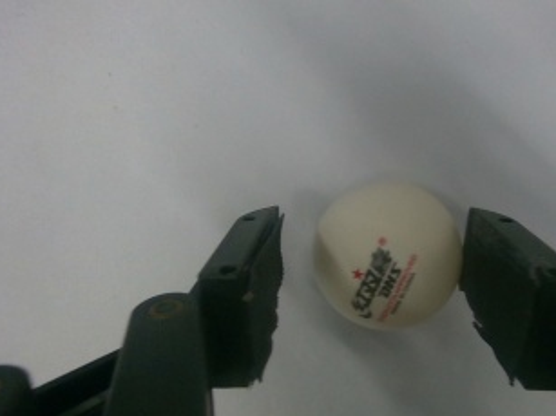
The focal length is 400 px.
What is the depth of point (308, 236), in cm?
12.8
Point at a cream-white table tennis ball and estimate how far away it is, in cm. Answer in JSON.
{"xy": [388, 243], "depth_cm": 8.7}
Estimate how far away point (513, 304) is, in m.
0.075
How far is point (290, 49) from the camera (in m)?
0.127
